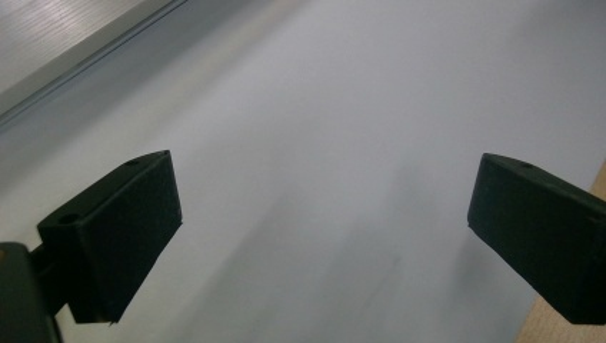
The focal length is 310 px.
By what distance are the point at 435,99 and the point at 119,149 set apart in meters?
0.16

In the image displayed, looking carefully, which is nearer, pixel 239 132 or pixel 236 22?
pixel 239 132

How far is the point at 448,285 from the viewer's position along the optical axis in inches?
4.53

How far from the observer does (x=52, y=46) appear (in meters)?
0.18

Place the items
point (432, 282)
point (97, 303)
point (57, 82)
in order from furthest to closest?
point (57, 82)
point (432, 282)
point (97, 303)

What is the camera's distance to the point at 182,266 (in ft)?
0.41

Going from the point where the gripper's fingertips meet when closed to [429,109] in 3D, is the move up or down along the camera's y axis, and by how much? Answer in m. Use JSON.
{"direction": "up", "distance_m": 0.033}

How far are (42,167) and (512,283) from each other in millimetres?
218

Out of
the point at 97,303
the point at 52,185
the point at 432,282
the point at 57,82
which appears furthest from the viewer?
the point at 57,82

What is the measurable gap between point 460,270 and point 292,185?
0.249 feet

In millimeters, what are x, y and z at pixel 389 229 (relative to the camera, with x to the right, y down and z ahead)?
(35, 24, 127)

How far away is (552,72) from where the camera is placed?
0.528 ft

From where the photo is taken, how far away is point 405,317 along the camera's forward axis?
11.1 centimetres

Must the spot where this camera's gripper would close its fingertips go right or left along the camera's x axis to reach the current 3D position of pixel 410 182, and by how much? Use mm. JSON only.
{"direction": "right", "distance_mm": 38}

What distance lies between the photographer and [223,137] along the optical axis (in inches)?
6.16

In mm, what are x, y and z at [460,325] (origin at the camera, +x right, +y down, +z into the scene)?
(55, 54, 108)

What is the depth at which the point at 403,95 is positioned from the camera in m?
0.16

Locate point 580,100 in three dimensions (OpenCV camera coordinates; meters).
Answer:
(0.136, -0.035, 0.151)

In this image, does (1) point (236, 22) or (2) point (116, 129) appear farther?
(1) point (236, 22)

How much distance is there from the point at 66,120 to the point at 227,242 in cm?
12.2

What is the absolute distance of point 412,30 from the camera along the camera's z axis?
0.602 ft

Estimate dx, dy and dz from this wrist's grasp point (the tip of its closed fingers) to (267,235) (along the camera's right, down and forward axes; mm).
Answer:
(-25, 24, 18)

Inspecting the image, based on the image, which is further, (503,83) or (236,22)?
(236,22)

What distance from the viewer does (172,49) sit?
19.2 cm

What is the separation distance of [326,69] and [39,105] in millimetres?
166

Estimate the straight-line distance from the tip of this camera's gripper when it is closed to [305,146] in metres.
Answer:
0.04

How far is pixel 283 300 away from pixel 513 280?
0.282ft
